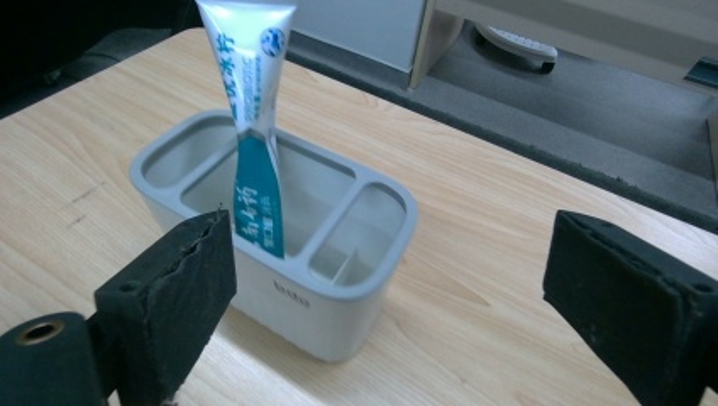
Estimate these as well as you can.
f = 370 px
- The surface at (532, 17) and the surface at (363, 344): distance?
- Roughly 123.1 centimeters in a straight line.
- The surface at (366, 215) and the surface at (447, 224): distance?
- Roughly 13.7 centimeters in a straight line.
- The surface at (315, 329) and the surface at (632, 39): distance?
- Roughly 129.3 centimeters in a straight line.
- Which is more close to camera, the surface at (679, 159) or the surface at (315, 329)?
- The surface at (315, 329) is nearer.
